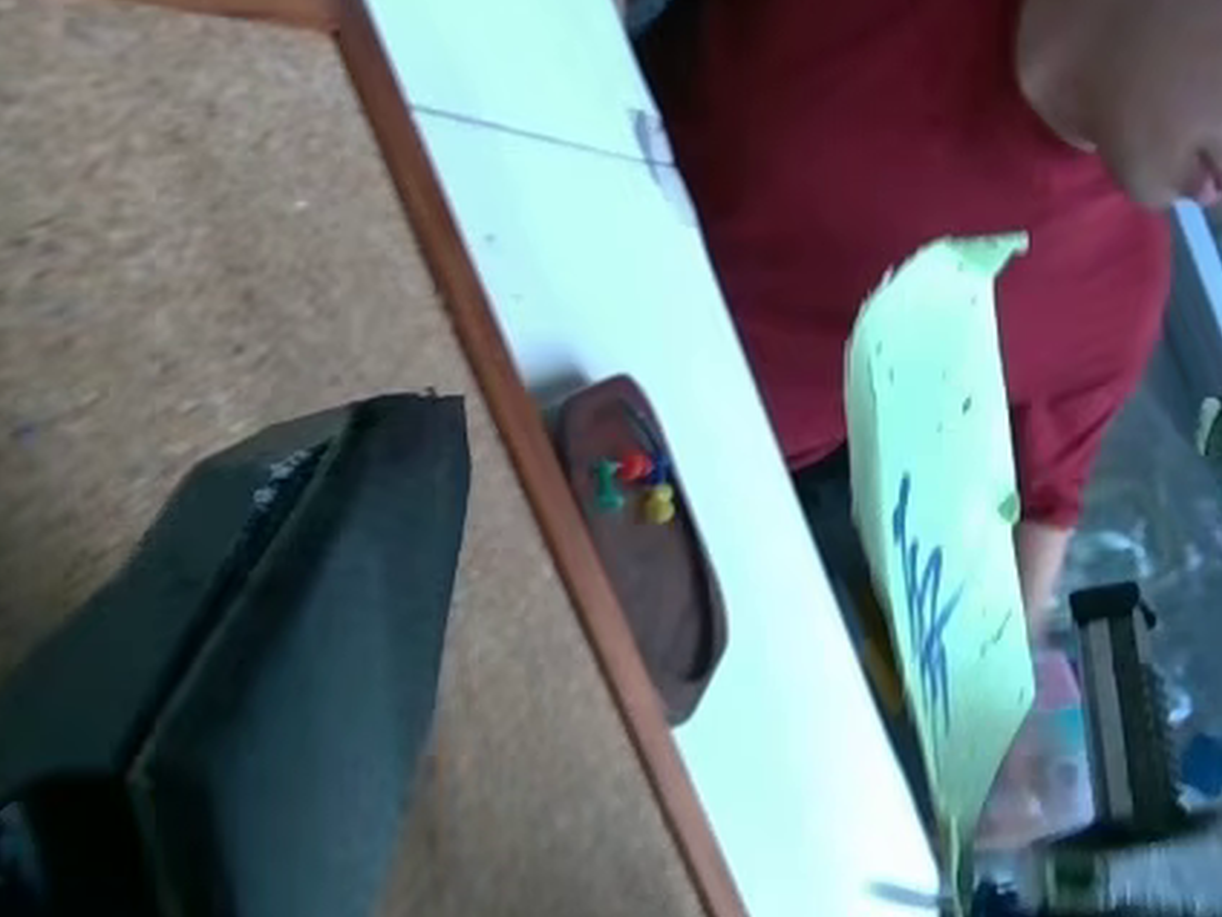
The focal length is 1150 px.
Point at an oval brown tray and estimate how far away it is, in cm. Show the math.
Position in the image: (655, 572)
Edges: (586, 383), (705, 690)
Apparent span = sqrt((705 - 586)**2 + (690 - 383)**2) = 329 px
Actual span ~ 9.1 cm
Distance from the camera = focal length * actual span / apparent span = 1150 * 9.1 / 329 = 31.8 cm
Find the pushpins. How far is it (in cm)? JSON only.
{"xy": [655, 503], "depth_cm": 32.3}
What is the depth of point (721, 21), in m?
0.816
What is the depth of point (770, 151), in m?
0.807
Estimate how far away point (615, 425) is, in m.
0.318
